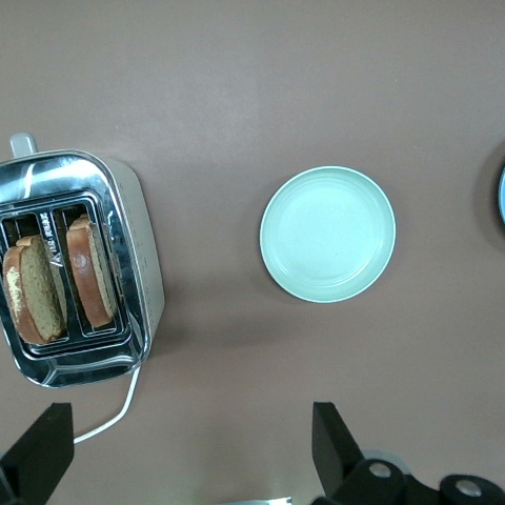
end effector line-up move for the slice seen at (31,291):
left: 17.1 cm; up: 0.9 cm
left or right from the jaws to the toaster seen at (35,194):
left
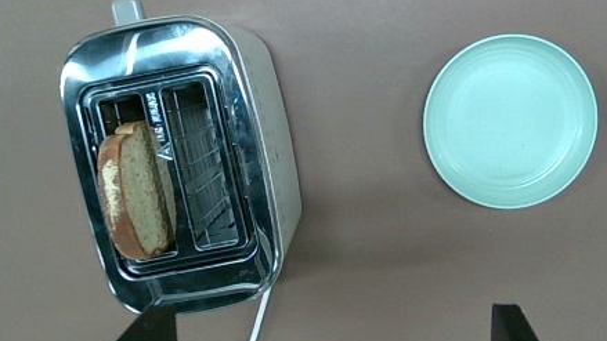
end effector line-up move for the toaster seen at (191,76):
left: 13.3 cm; up: 6.8 cm
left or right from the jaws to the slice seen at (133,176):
left
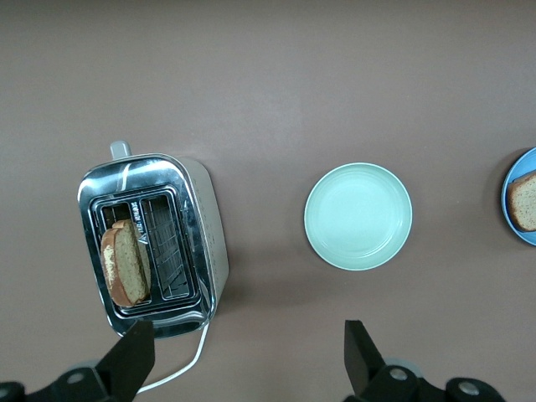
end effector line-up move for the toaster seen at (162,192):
left: 12.9 cm; up: 5.6 cm
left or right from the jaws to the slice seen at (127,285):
left
